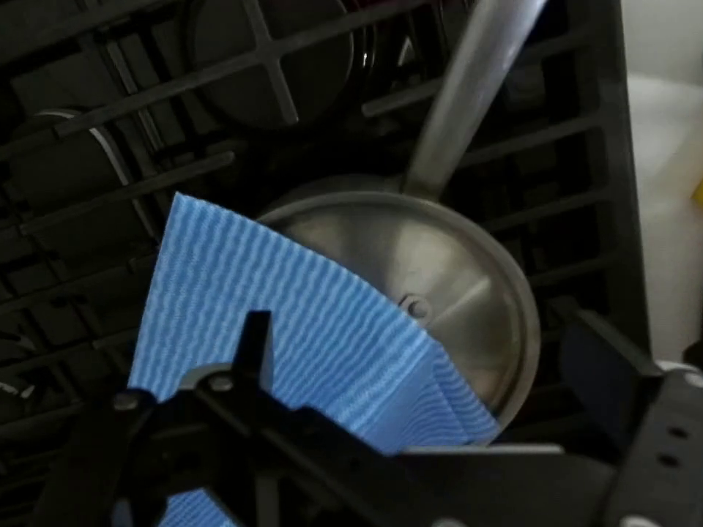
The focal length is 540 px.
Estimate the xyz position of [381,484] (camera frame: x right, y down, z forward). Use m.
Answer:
(0.004, 0.032, 0.079)

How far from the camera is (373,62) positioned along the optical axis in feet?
1.141

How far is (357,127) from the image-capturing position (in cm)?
36.1

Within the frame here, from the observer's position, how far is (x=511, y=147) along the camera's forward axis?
0.348 metres

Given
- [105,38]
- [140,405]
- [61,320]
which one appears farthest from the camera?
[61,320]

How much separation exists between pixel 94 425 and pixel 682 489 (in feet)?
0.321

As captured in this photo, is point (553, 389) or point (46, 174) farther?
point (553, 389)

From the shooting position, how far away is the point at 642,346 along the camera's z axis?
422 millimetres

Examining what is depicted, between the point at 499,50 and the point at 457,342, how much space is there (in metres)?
0.142

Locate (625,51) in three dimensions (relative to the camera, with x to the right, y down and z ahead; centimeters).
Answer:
(17.6, -13.7, 36.0)

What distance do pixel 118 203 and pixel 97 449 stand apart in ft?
0.999

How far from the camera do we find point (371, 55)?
34.6 centimetres

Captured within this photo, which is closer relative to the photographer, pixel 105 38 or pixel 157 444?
pixel 157 444

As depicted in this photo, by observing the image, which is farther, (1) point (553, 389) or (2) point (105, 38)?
(1) point (553, 389)

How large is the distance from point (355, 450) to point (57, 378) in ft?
1.366

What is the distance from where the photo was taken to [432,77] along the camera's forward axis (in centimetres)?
35.4

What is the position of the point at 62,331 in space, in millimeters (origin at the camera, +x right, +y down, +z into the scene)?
(-228, 53, 410)

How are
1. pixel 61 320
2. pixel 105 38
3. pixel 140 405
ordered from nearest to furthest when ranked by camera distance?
pixel 140 405 → pixel 105 38 → pixel 61 320

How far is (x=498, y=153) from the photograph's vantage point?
13.70 inches

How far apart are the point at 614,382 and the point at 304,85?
27.2 cm

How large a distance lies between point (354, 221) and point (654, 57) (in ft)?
0.808

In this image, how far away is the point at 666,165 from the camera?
39.2cm

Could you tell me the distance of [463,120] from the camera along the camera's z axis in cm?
25.1
